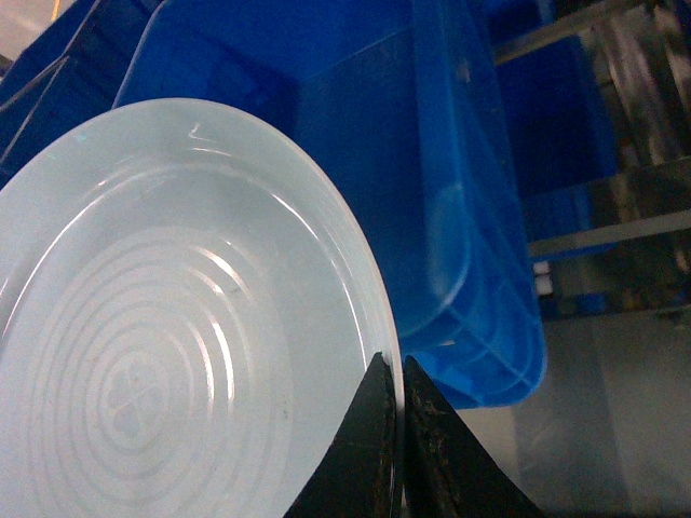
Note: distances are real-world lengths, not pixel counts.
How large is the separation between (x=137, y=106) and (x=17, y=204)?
0.056 m

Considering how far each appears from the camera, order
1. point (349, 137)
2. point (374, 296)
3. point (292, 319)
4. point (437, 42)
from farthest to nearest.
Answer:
point (349, 137), point (437, 42), point (292, 319), point (374, 296)

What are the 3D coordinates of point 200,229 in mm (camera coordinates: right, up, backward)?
(-49, 13, -139)

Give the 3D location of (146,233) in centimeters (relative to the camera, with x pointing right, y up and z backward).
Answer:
(-7.0, 1.2, -14.6)

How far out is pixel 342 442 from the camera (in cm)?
7.0

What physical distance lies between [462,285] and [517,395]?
0.156m

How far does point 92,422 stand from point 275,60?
494 millimetres

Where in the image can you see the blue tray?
[362, 173]

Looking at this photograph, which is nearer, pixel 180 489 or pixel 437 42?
pixel 180 489

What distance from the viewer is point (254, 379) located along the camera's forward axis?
0.399 feet

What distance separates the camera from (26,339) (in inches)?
5.88

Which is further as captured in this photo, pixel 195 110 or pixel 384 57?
pixel 384 57

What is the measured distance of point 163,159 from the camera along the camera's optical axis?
141mm

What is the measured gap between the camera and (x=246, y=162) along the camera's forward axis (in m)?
0.127

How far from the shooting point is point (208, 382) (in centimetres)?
12.6

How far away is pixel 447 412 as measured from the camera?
0.078m

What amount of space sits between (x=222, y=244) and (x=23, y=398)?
87mm

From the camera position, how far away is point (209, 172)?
136mm
